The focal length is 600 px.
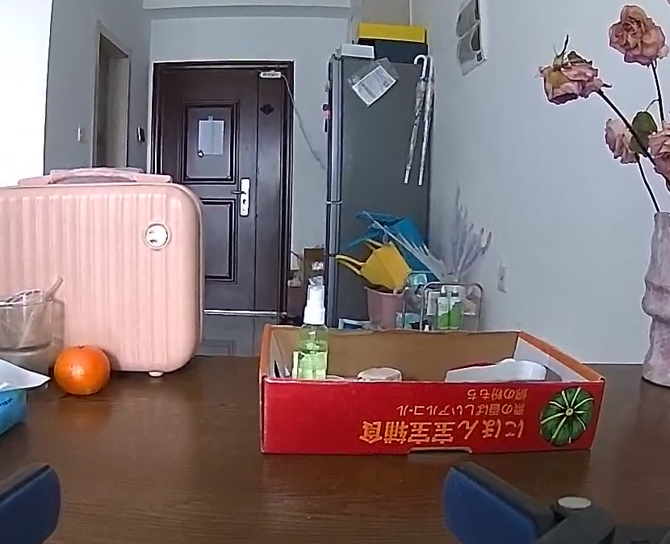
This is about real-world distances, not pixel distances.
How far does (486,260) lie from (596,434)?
1829mm

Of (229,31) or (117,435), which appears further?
(229,31)

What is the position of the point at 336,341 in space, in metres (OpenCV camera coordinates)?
(0.002, 0.085, 0.740)

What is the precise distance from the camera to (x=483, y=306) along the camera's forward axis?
7.838 feet

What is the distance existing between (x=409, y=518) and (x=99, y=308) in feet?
1.516

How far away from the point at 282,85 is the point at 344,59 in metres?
1.791

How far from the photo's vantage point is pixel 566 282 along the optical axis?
165.4 cm

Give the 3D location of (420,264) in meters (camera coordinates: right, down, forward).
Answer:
(0.391, -0.038, 2.759)

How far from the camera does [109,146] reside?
4.105 meters

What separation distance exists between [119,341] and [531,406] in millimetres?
480

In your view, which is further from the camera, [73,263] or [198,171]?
[198,171]

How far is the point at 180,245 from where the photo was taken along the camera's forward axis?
0.698 metres

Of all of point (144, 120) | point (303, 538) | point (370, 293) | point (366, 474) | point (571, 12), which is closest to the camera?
point (303, 538)

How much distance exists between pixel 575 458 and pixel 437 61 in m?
2.923

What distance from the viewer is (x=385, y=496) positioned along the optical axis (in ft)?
1.466

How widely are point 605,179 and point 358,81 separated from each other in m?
2.075

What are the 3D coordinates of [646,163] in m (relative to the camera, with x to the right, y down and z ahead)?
(0.712, -0.254, 1.233)

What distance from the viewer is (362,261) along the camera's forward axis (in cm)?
319.1

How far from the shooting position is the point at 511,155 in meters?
2.124

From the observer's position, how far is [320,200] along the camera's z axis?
16.596ft

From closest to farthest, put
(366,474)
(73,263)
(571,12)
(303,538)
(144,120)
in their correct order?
(303,538) < (366,474) < (73,263) < (571,12) < (144,120)

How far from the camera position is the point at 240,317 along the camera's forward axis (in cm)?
492.9
